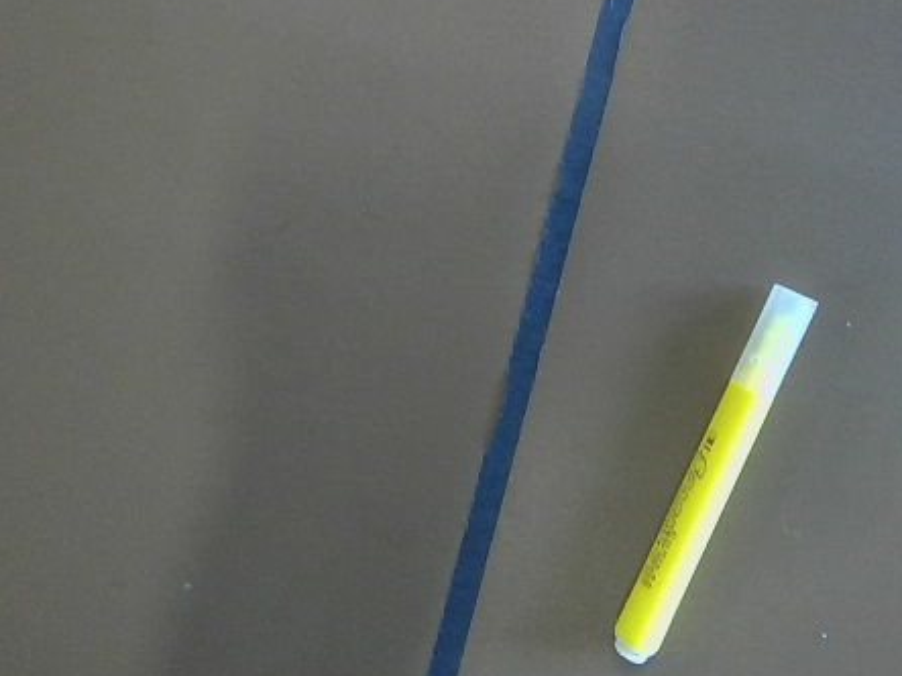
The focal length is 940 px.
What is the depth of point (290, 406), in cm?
32.5
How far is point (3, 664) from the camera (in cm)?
32.7
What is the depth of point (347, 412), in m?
0.324
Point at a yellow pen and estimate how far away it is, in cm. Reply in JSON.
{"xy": [717, 473], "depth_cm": 31.0}
